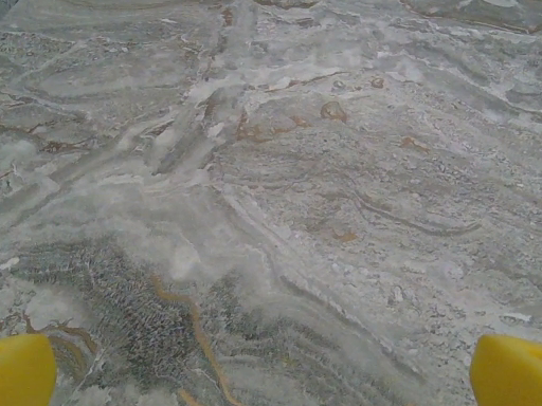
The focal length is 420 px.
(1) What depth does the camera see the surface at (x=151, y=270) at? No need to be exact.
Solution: 0.16 m.
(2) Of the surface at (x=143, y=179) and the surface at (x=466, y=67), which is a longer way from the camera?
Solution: The surface at (x=466, y=67).
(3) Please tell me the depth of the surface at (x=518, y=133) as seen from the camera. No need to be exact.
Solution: 0.20 m.
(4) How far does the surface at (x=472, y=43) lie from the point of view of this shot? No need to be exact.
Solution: 0.25 m.
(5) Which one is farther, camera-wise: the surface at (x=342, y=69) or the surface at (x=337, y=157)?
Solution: The surface at (x=342, y=69).
